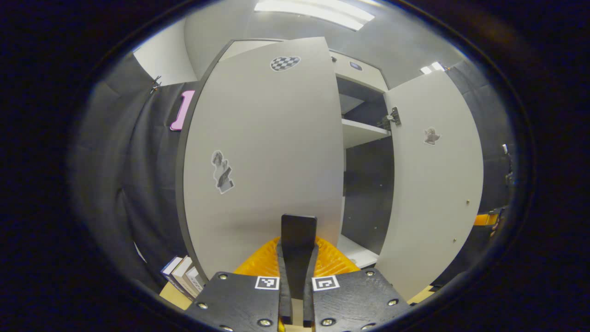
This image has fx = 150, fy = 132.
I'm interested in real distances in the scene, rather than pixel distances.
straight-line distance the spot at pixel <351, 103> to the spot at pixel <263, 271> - 68 centimetres
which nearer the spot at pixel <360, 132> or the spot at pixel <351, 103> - the spot at pixel <360, 132>
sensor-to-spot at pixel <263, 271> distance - 8 centimetres
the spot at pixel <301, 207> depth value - 18 centimetres
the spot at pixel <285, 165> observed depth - 19 centimetres
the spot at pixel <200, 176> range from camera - 21 centimetres
